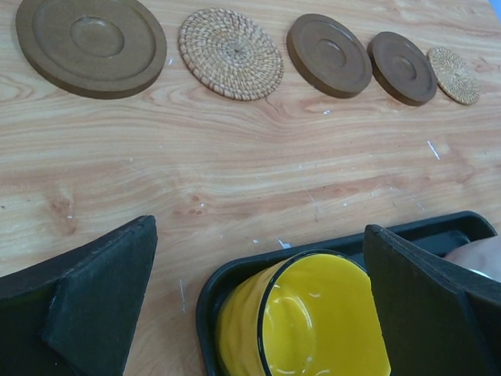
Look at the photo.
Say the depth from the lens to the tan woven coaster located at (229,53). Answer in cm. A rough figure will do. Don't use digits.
Thirty-four centimetres
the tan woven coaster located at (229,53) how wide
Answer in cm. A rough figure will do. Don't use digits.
Eleven centimetres
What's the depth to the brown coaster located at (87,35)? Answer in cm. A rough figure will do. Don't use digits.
Twenty-eight centimetres
